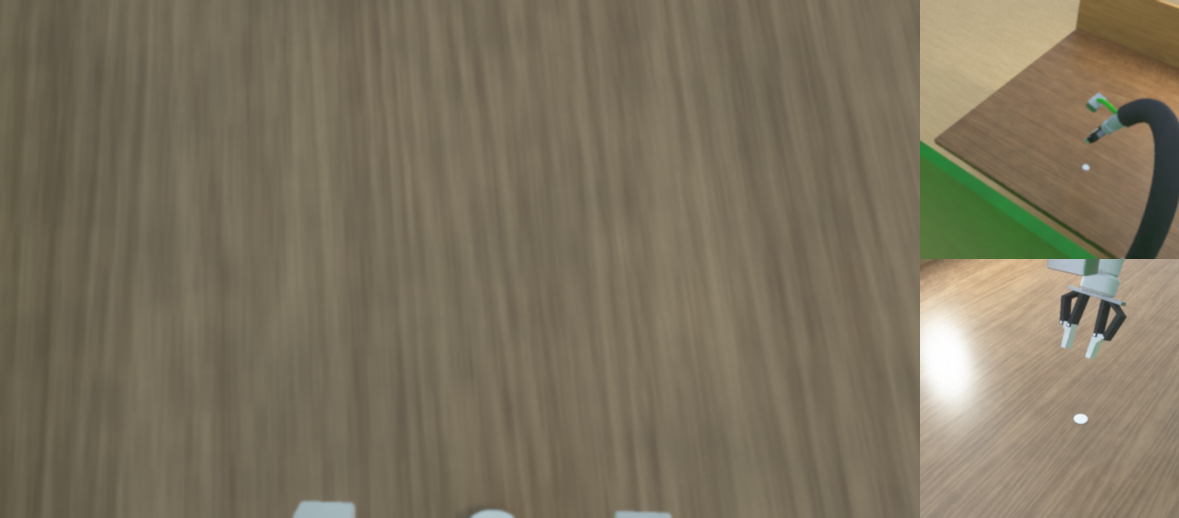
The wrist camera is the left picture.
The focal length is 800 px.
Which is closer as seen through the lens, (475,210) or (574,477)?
(574,477)

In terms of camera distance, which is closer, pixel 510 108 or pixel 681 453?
pixel 681 453

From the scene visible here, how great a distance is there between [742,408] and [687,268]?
53mm

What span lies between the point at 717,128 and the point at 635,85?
0.118 feet

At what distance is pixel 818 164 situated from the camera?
0.305 metres

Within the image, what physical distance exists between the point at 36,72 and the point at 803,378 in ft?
1.068

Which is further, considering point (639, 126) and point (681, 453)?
point (639, 126)

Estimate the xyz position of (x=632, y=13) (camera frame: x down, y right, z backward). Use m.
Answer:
(-0.099, 0.070, -0.325)

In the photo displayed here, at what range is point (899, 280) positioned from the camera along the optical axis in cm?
29.2

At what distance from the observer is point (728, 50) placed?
31.9cm

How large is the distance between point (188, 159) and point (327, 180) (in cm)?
5.7

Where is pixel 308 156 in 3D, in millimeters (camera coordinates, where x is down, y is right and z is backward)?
(-41, -60, -318)

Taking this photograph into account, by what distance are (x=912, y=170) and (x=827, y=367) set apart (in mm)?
84

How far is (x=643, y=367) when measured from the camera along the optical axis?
290 mm

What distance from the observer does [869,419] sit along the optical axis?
281mm

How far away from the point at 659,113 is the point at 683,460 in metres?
0.131

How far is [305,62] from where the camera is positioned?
32.8cm

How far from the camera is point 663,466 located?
0.281 metres

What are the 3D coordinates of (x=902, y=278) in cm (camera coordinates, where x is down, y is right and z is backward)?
(0.7, 16.1, -29.3)

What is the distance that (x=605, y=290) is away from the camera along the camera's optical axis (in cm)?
29.8

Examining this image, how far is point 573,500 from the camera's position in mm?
280
